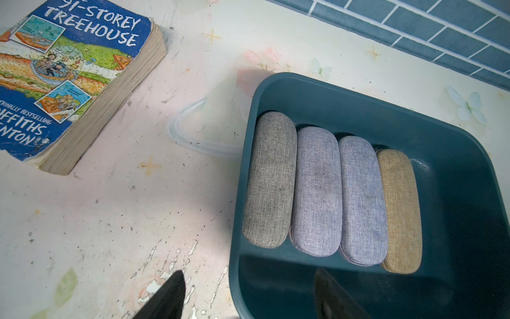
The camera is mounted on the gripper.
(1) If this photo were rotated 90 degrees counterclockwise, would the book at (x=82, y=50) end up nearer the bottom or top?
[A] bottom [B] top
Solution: [A] bottom
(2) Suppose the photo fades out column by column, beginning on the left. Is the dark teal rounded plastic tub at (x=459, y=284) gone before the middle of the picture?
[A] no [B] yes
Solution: [A] no
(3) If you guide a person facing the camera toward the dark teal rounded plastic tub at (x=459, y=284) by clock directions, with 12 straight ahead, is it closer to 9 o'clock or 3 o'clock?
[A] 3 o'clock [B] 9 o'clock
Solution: [B] 9 o'clock
